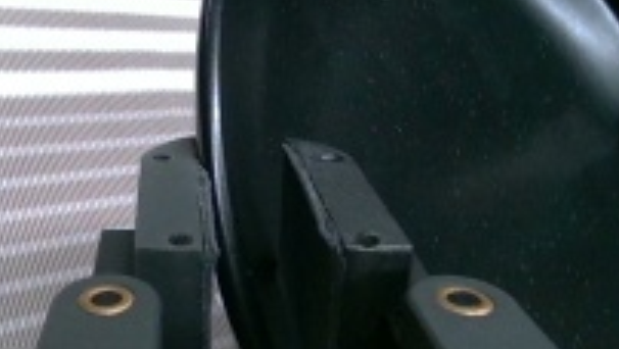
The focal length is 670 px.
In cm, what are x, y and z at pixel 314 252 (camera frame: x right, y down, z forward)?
(0.0, 1.0, 8.9)

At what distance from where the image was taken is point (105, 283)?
0.07 m

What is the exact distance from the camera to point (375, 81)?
0.608ft

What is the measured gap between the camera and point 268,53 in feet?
0.50

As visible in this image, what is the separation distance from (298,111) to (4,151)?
5.12 inches

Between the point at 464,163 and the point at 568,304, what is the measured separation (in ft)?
0.15

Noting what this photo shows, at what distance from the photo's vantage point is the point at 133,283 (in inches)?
2.84

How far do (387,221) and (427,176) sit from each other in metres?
0.10

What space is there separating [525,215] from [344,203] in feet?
0.41

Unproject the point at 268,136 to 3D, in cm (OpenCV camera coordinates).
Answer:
(-0.9, -0.8, 14.1)

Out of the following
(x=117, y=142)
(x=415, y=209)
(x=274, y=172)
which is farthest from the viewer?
(x=117, y=142)

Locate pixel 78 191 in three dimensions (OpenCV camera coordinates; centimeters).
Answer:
(-8.8, 0.7, 24.3)

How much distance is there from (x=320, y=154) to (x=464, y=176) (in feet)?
0.31

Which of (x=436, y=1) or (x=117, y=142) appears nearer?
(x=436, y=1)

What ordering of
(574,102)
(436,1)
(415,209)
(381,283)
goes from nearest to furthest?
1. (381,283)
2. (415,209)
3. (436,1)
4. (574,102)

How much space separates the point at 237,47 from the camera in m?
0.14

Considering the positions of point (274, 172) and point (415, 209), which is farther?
point (415, 209)

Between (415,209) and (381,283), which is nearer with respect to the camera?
(381,283)

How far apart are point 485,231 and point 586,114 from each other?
6.7 centimetres

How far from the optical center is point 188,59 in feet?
1.04

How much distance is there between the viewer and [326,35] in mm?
174

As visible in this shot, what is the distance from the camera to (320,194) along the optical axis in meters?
0.09

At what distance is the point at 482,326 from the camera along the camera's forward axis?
72mm
